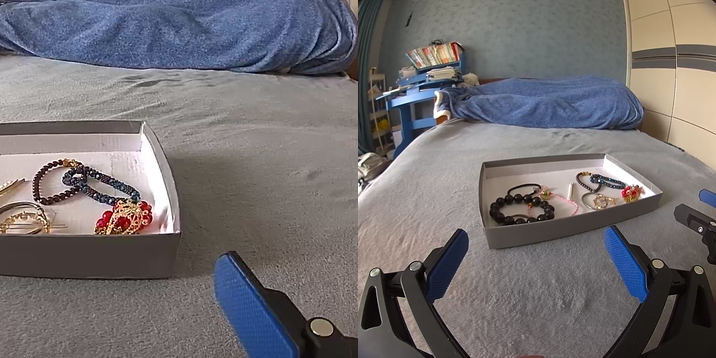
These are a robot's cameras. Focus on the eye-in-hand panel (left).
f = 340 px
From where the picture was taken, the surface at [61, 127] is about 34 cm away.
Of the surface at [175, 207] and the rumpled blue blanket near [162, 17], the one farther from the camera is the rumpled blue blanket near [162, 17].
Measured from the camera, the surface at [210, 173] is 35 cm away.
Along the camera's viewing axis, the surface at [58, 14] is 93 cm out.
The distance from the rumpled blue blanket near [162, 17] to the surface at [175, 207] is 86 cm.
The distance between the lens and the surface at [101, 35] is 92 cm.
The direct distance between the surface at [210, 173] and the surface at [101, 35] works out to 74 cm.
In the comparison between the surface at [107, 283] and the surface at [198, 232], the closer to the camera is the surface at [107, 283].
